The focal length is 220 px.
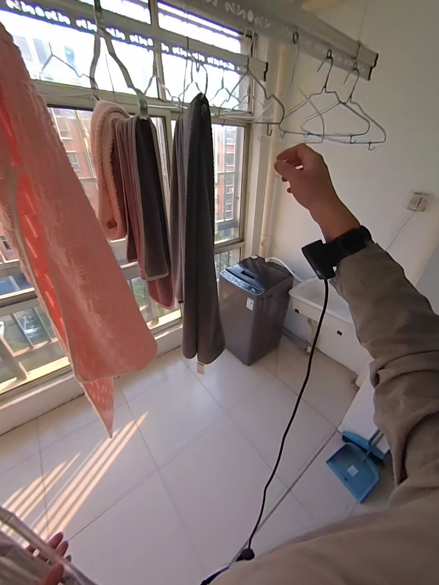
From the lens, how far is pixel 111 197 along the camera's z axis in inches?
21.28

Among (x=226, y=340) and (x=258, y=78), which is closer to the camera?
(x=258, y=78)

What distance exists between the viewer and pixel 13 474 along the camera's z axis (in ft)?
4.45

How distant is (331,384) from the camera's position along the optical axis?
6.617 feet

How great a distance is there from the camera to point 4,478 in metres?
1.32

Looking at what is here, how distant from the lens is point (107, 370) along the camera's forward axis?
462 mm

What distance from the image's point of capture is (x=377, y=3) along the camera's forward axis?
1.27 m

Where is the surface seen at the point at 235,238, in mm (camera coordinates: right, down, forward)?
(186, -613, 2551)

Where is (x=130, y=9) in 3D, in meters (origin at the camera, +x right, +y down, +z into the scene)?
(-0.530, -1.678, 1.325)

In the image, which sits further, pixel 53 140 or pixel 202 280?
pixel 202 280

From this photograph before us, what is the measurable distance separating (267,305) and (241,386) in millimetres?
789

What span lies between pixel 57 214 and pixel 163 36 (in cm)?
181.2

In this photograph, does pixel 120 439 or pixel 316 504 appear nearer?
pixel 316 504

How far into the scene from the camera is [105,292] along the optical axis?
0.38 meters

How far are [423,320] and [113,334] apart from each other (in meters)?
0.49

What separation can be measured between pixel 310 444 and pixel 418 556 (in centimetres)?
188.1

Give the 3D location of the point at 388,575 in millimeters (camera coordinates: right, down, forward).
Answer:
(126, 212, 167)

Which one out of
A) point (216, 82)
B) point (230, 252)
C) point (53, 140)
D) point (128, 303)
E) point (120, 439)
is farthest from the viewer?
point (230, 252)

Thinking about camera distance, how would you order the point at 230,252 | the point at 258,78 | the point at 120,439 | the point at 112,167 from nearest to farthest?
the point at 112,167
the point at 258,78
the point at 120,439
the point at 230,252

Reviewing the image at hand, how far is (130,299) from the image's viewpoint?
1.492 ft

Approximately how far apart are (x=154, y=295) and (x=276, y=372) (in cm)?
192.1

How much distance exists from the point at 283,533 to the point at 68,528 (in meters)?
1.25

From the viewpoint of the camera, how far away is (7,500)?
1.25 metres
